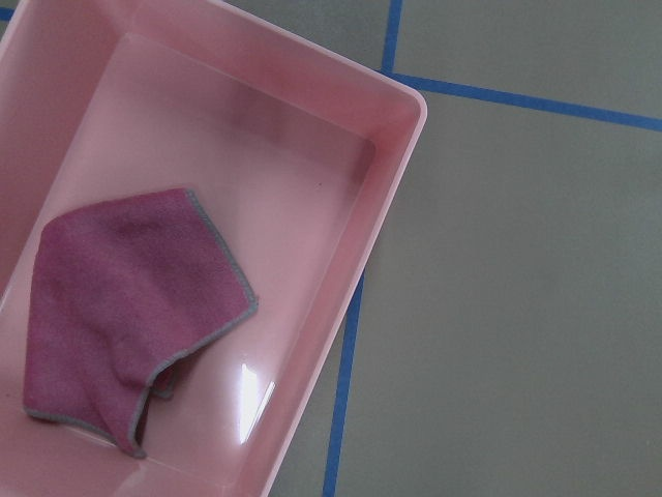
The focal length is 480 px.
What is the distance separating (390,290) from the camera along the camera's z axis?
0.393m

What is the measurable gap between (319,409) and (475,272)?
0.560ft

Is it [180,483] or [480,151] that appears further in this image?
[480,151]

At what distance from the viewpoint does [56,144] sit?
1.152ft

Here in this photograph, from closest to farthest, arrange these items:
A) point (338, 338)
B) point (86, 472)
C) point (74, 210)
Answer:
point (86, 472), point (74, 210), point (338, 338)

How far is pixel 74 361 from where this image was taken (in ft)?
1.120

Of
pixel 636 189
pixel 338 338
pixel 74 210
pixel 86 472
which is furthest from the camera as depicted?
pixel 636 189

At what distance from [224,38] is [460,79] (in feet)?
0.642

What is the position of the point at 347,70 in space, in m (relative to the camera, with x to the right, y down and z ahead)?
(0.009, -0.109, 0.296)

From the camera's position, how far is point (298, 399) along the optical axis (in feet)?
0.984

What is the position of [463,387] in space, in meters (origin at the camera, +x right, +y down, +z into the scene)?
(0.109, 0.117, 0.397)

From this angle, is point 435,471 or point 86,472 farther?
point 435,471

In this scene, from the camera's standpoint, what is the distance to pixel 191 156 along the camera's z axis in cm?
37.5

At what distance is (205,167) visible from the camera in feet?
1.233

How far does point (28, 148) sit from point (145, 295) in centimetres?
12.7

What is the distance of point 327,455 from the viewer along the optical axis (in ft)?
1.268

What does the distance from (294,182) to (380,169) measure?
69 mm

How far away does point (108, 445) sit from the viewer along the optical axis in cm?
35.7

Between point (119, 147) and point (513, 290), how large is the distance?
0.338 metres

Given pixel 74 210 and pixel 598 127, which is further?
pixel 598 127

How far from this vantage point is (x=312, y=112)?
38.2cm

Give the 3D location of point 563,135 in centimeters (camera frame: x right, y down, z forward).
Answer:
(19.7, -9.5, 40.7)

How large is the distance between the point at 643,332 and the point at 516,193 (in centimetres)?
16.6
